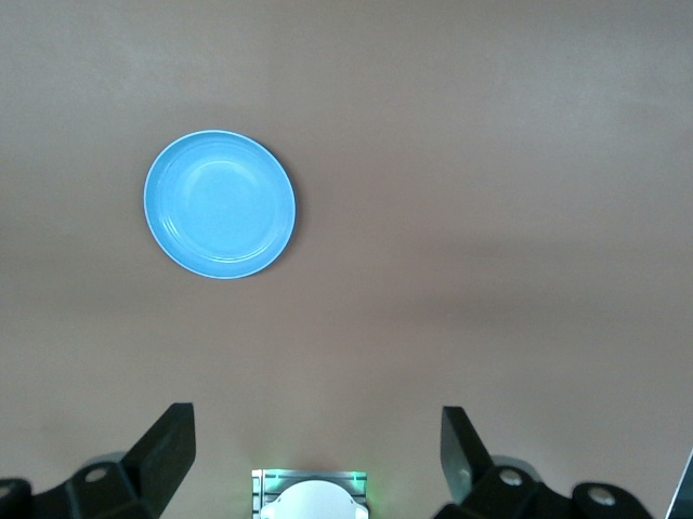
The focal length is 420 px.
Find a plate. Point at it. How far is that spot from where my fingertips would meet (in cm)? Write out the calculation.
Where the fingertips would meet: at (321, 413), depth ~ 16.4 cm
Plate: at (220, 202), depth ~ 56.8 cm
Forward = object depth - fingertip depth = 56.8 - 16.4 = 40.4 cm
Right of the fingertips ~ -16.4 cm
Down from the fingertips ~ -13.9 cm
Straight-line distance = sqrt(forward**2 + right**2 + down**2) = sqrt(40.4**2 + (-16.4)**2 + (-13.9)**2) = 45.8 cm
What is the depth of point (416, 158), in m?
0.56
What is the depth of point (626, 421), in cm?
70.1
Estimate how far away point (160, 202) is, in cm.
55.8
